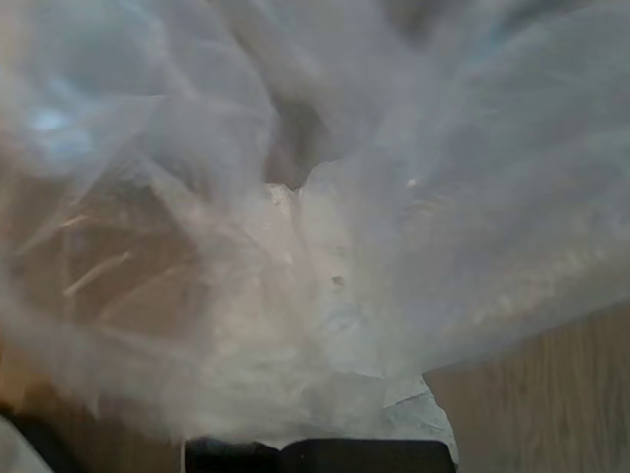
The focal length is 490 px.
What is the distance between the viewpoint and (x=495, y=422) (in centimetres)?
68.2

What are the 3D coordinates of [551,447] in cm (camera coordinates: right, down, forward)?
(30.6, 27.6, 68.7)

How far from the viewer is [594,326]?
0.748 meters

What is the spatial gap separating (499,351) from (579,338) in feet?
0.398

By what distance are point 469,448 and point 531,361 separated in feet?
0.486

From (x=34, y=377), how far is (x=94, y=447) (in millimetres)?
124

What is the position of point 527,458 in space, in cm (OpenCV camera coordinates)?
(27.2, 28.8, 67.8)

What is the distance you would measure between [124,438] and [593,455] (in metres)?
0.612

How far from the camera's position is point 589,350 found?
736mm

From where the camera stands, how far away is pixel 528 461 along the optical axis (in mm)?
677

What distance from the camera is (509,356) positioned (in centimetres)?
71.0

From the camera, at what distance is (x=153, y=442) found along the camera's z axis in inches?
23.42

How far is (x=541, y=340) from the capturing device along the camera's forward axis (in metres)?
0.724

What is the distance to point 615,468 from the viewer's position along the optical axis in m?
0.693

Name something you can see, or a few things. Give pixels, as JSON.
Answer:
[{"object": "trash bag", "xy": [444, 187]}]
